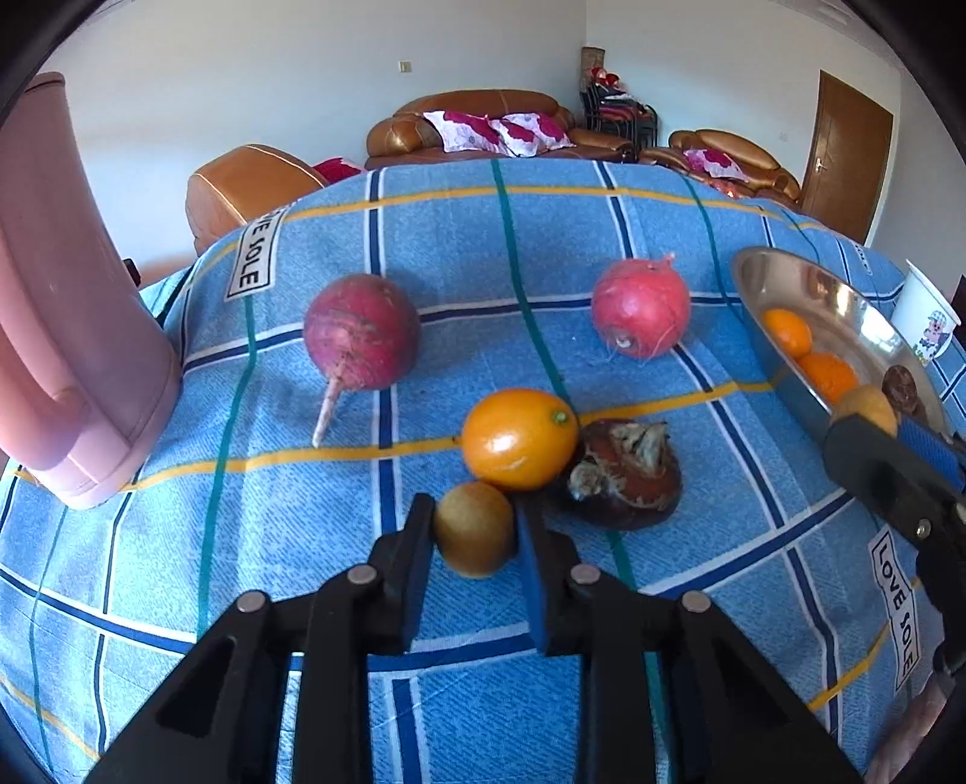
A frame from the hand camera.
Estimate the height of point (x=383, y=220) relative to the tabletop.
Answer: It's 4.3cm up.
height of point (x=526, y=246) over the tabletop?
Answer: Its height is 2.5cm.
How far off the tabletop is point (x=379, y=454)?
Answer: It's 0.0cm up.
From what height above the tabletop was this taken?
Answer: It's 12.0cm up.
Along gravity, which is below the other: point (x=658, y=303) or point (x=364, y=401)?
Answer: Point (x=364, y=401) is lower.
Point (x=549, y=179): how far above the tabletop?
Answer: Its height is 5.7cm.
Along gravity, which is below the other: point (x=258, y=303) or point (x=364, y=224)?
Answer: It's point (x=258, y=303).
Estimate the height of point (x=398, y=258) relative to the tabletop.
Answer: Its height is 2.6cm.
